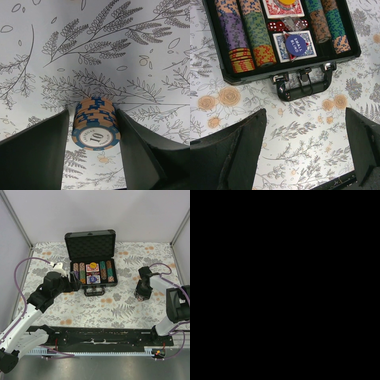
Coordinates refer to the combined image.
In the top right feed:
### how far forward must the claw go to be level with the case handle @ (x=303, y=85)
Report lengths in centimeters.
17.5

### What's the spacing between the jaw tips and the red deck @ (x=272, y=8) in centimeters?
29.5

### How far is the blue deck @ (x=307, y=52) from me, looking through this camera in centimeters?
36.8

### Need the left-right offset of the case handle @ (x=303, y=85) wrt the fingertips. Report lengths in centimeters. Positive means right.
-0.7

